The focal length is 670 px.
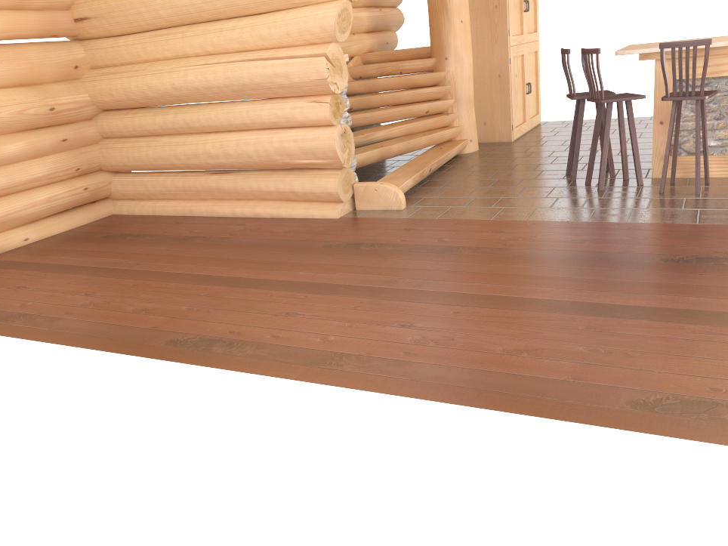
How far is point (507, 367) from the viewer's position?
10.9ft

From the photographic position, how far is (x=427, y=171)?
7.58 m

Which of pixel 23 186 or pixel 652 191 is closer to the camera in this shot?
pixel 652 191

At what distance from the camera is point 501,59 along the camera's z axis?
944 centimetres

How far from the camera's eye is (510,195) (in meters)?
6.67

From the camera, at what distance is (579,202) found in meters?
6.14

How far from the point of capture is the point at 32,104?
269 inches

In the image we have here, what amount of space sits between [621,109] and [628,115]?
205 mm

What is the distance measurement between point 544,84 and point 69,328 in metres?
11.9

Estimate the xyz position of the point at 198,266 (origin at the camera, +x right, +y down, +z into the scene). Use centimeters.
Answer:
(-136, -5, 553)

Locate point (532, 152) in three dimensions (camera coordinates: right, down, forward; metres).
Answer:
(2.20, -1.57, 8.74)

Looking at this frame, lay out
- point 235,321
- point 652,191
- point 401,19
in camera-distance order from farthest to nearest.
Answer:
point 401,19
point 652,191
point 235,321

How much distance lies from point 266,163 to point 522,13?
5.28 metres

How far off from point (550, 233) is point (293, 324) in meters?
2.35

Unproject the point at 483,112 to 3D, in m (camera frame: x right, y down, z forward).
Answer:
(1.75, -2.35, 9.81)

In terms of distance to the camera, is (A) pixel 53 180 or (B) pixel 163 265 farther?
(A) pixel 53 180

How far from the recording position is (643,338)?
11.4ft

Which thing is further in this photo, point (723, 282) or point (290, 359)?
point (723, 282)

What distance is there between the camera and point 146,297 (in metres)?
4.93

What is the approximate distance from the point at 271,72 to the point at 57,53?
2.61m

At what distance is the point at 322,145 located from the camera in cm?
634

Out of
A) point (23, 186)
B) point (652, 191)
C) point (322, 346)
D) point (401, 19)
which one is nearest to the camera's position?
point (322, 346)

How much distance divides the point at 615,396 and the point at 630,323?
81cm
